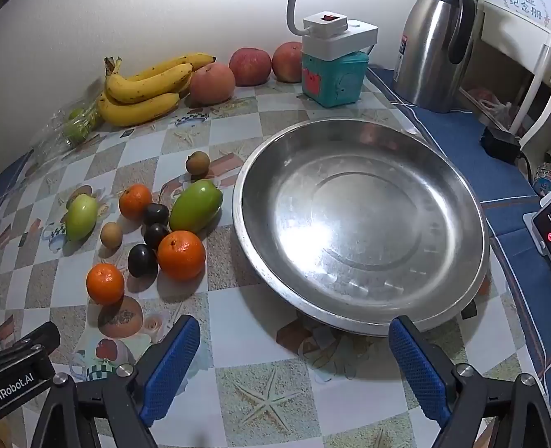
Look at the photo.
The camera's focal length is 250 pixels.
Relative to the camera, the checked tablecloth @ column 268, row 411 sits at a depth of 0.140 m.
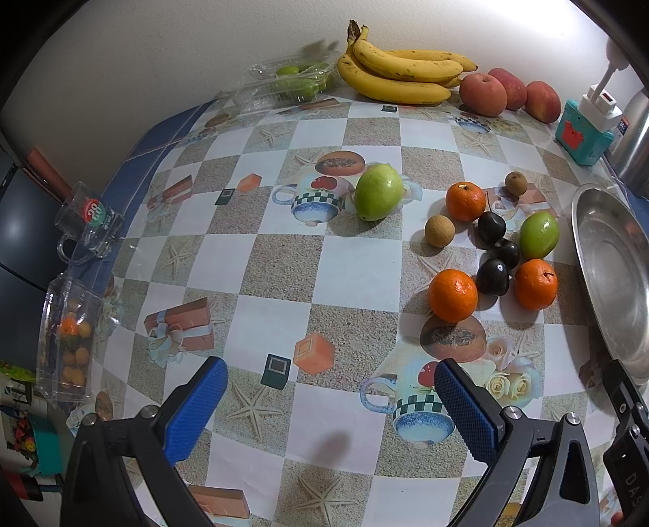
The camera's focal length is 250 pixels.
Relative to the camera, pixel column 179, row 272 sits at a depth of 0.233 m.
